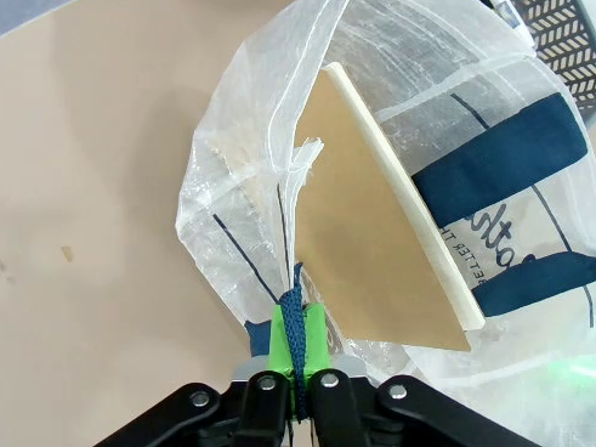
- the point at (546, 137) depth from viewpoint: 191 mm
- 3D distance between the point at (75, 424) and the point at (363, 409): 314 mm
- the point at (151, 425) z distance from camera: 89 mm
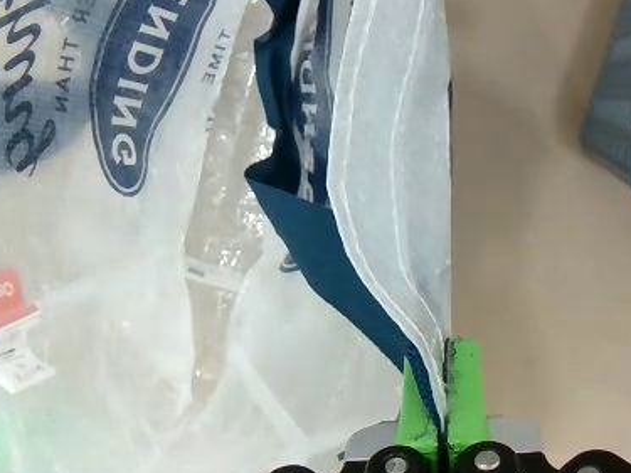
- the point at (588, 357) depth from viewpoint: 374 mm
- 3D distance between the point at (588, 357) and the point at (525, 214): 111 mm
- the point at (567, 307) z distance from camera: 367 mm
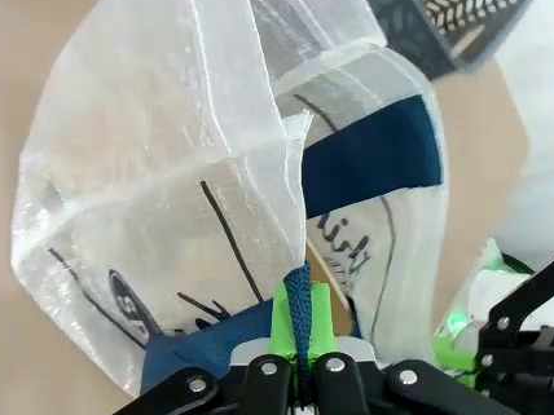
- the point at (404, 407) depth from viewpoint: 95 mm
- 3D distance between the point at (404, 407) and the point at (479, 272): 903 mm
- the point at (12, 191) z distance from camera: 299 mm
